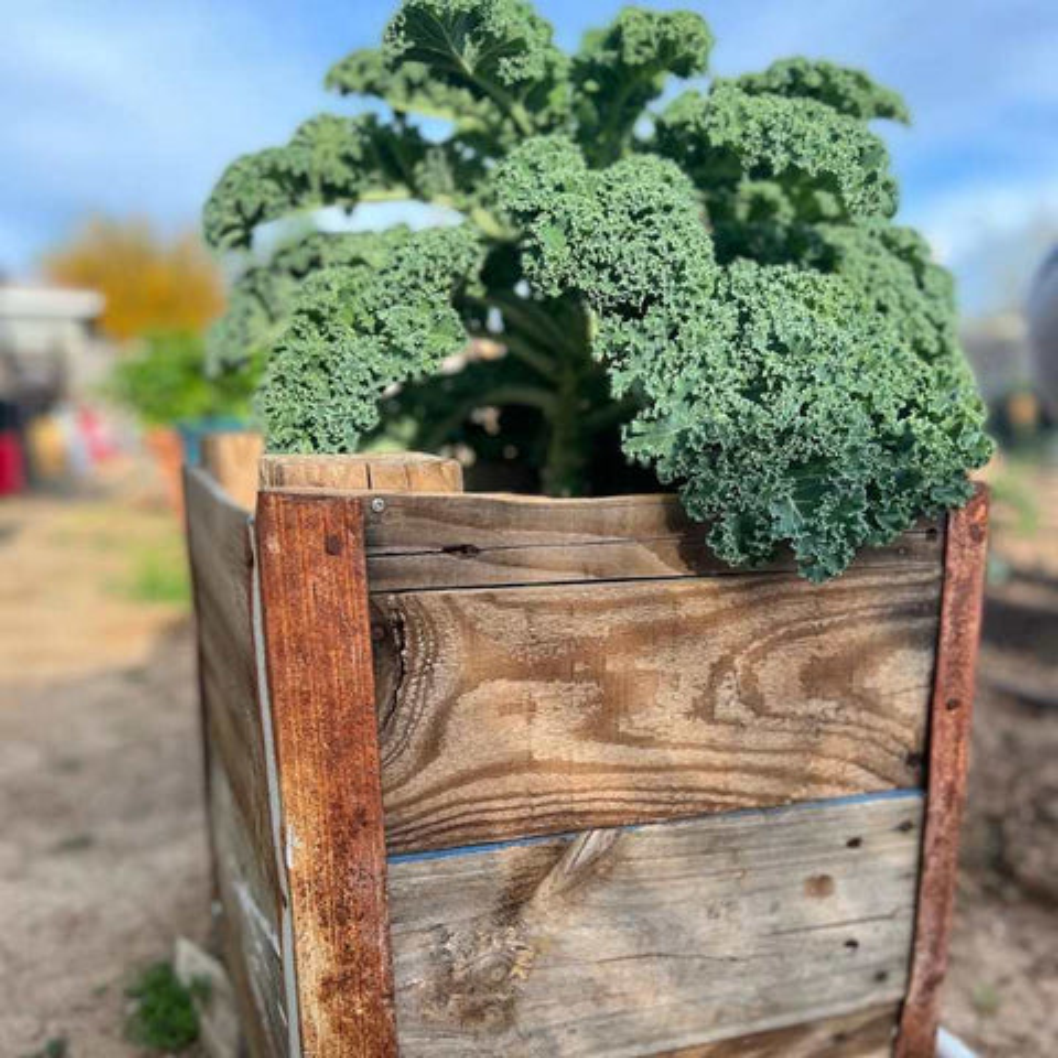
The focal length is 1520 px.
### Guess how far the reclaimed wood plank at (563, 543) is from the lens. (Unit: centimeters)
81.9 cm

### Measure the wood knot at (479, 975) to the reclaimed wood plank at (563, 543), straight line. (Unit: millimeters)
243 mm

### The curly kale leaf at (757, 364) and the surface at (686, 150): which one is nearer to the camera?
The curly kale leaf at (757, 364)

